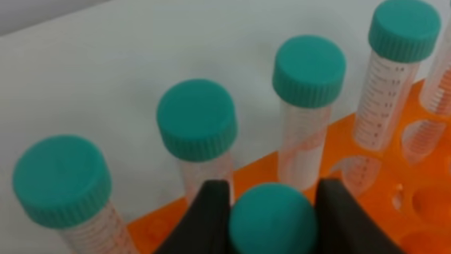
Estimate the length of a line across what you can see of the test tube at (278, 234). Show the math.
Physical size ≈ 1.9 cm
Edges: (229, 234), (317, 234)
Size in the image = 317 − 229 = 88 px
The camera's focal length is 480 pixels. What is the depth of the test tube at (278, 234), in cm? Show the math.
Depth = focal length × physical size ÷ size in the image = 480 × 1.9 ÷ 88 = 10.4 cm
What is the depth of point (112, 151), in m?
0.252
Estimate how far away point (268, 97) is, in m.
0.277
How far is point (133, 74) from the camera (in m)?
0.287
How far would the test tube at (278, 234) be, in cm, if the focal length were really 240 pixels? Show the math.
Depth = focal length × physical size ÷ size in the image = 240 × 1.9 ÷ 88 = 5.2 cm
